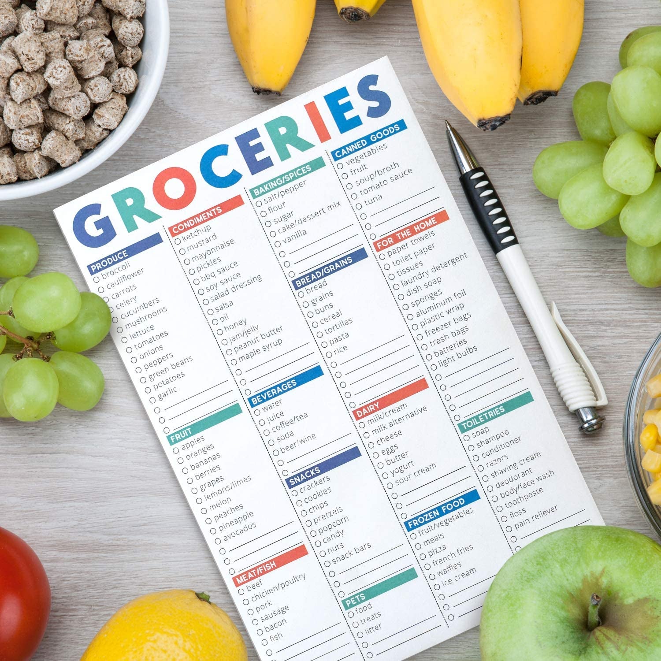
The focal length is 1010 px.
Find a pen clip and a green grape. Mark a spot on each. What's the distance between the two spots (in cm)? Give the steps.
Pen clip: at (580, 358), depth ≈ 41.4 cm
Green grape: at (564, 164), depth ≈ 40.1 cm
Gap across the image ≈ 7.8 cm
Depth gap = 41.4 - 40.1 = 1.3 cm
Total distance = √(gap across the image² + depth gap²) = √(7.8² + 1.3²) = 7.9 cm
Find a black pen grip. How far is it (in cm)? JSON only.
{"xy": [488, 209], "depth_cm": 41.2}
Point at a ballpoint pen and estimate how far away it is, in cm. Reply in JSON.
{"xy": [530, 295], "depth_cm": 41.2}
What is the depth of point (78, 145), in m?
0.388
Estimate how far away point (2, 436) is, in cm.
41.0
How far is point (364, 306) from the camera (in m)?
0.413
